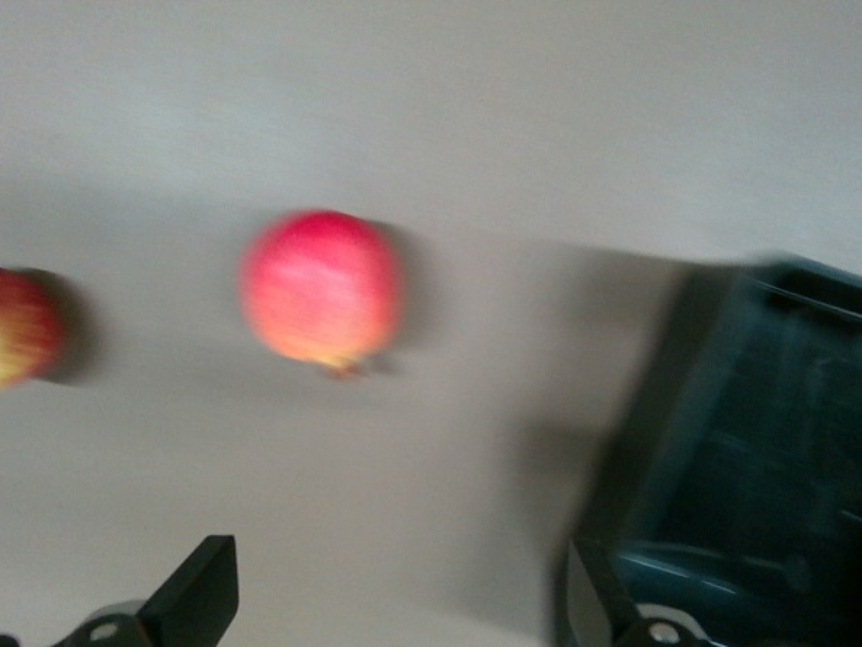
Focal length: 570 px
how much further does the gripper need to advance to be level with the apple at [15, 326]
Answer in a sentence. In the pointing direction, the distance still to close between the jaws and the apple at [15, 326] is 0.149 meters.
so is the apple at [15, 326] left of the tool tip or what Yes
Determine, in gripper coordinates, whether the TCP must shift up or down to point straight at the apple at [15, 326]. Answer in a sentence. For pointing at the apple at [15, 326], the required vertical shift in the gripper frame is up.
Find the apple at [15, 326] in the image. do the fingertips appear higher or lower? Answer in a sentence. The fingertips are lower in the image.
